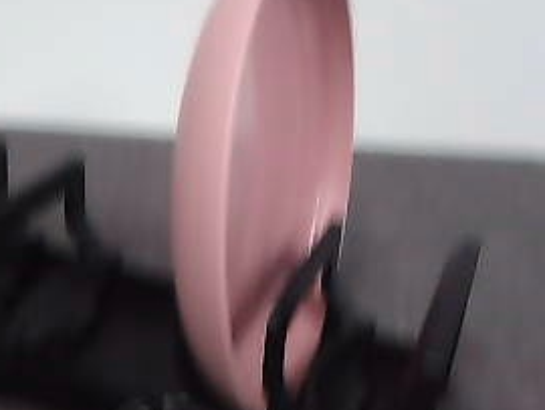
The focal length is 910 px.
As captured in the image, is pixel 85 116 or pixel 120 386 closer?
pixel 120 386

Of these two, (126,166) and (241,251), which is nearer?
(241,251)

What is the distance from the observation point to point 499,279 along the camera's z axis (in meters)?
0.569

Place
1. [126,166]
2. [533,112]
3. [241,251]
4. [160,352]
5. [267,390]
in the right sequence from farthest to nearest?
1. [533,112]
2. [126,166]
3. [160,352]
4. [241,251]
5. [267,390]

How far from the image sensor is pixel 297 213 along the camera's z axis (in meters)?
0.434

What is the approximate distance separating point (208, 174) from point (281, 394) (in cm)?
10.5

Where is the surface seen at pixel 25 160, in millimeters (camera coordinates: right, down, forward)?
(-180, -33, 651)

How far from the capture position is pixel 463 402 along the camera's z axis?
0.438m

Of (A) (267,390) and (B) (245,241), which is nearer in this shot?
(A) (267,390)

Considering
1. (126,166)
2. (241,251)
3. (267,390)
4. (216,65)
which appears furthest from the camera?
(126,166)

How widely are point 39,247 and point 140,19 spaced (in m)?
0.290

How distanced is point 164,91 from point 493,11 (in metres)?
0.262

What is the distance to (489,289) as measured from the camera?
1.810 feet

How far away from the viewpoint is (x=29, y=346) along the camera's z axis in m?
0.387

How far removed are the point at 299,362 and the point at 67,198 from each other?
0.142 meters

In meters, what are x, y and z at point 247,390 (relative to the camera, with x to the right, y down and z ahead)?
(-0.009, 0.066, 0.326)

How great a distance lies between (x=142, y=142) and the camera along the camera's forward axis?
72.2cm

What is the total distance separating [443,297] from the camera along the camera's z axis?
1.224 ft

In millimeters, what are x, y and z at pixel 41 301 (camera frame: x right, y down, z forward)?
(-107, 45, 414)

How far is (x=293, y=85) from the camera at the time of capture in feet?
1.336

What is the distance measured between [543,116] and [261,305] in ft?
1.503

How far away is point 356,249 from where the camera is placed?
0.578 m

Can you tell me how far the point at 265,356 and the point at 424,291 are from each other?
21.3 cm
